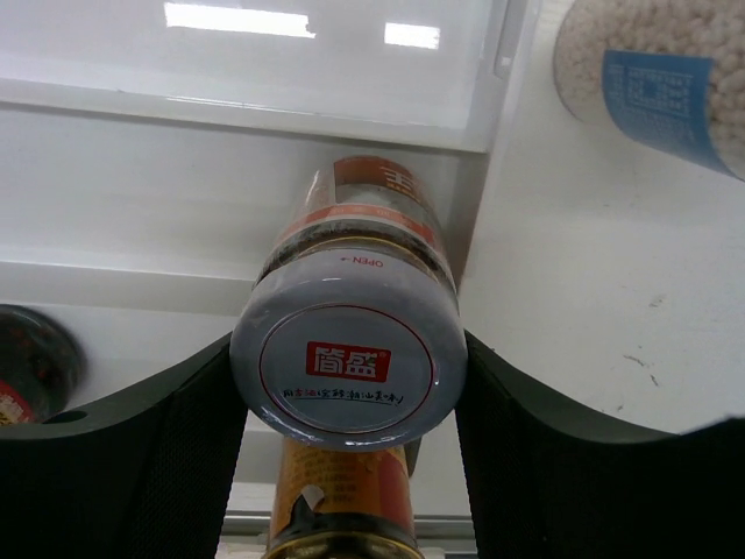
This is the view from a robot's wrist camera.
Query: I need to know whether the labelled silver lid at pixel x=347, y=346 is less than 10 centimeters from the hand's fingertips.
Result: yes
